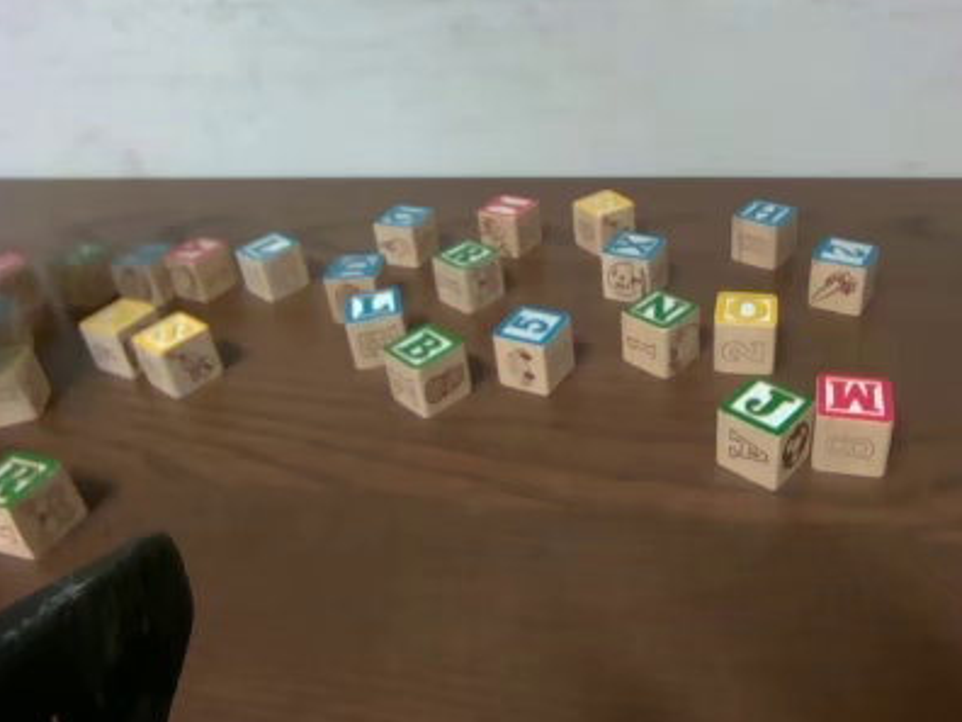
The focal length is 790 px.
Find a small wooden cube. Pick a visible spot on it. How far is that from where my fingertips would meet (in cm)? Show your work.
Where the fingertips would meet: at (568, 599), depth ≈ 9.5 cm
Small wooden cube: at (764, 414), depth ≈ 32.4 cm
Forward = object depth − fingertip depth = 32.4 − 9.5 = 22.9 cm
Right of the fingertips ≈ 8.0 cm
Down from the fingertips ≈ 0.8 cm
Distance = √(forward² + right² + down²) = √(22.9² + 8.0² + 0.8²) = 24.3 cm
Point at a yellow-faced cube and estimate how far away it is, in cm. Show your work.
Pixel: (749, 309)
Edges: (715, 333), (776, 333)
Span in pixels = 776 − 715 = 61 px
Physical span ≈ 2.9 cm
Distance = focal length × physical span ÷ span in pixels = 790 × 2.9 ÷ 61 = 37.6 cm
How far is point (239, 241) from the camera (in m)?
0.581
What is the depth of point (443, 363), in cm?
38.3
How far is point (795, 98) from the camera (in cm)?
57.3
